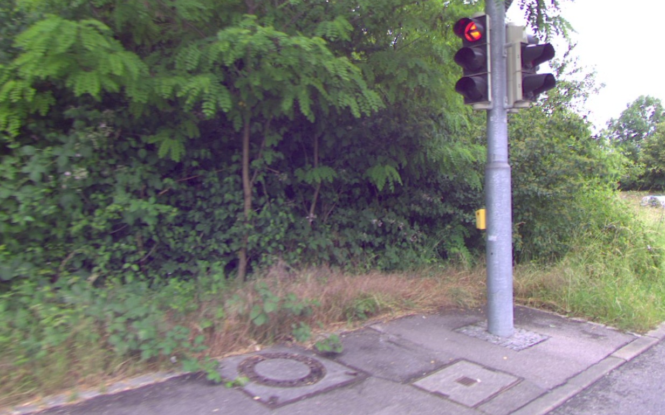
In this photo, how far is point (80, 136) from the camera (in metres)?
4.87

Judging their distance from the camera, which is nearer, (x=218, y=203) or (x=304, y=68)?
(x=304, y=68)

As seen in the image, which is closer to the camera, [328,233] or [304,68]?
[304,68]

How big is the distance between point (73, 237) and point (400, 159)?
3.96m

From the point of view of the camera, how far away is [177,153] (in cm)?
526

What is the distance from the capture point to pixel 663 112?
54365 mm

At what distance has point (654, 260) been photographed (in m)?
8.47

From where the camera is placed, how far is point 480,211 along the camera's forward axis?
554 centimetres

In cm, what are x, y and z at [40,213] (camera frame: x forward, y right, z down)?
(475, -266, 5)

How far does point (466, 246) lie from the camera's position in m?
7.55

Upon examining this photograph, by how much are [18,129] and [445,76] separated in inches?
184

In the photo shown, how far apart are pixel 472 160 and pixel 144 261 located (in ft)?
13.7

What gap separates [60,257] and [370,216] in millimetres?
3625

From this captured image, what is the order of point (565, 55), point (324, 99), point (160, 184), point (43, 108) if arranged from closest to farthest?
point (43, 108) < point (160, 184) < point (324, 99) < point (565, 55)

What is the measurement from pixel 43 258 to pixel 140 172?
4.00 feet

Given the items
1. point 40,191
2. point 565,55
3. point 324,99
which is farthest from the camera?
point 565,55

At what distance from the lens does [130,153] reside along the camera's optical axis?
212 inches

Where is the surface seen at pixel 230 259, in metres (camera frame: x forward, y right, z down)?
(6.53, -1.26, 0.61)

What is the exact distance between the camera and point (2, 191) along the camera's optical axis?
14.5ft

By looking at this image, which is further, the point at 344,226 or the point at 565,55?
the point at 565,55

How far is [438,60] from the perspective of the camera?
6.31m

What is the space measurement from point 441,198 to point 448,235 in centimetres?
53

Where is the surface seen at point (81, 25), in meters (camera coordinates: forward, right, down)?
(3.79, -1.85, -1.29)
